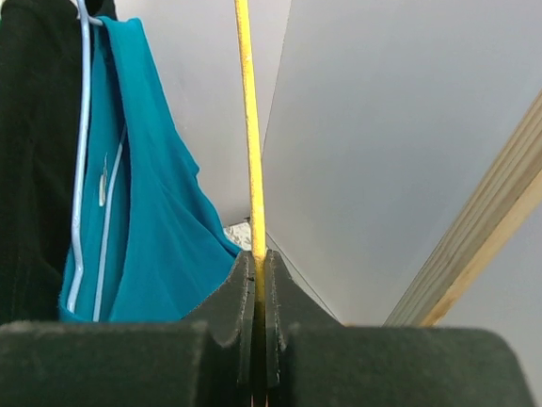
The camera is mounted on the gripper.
Out of the point at (212,246) and the point at (512,192), which is closer in? Tell me briefly.
=> Closer: the point at (512,192)
distance from camera to the point at (375,156)? Answer in a sentence.
=> Its depth is about 53.5 cm.
depth of the point at (511,190) relative to the point at (54,156), how much more
Tell me briefly.
=> Approximately 8.2 cm.
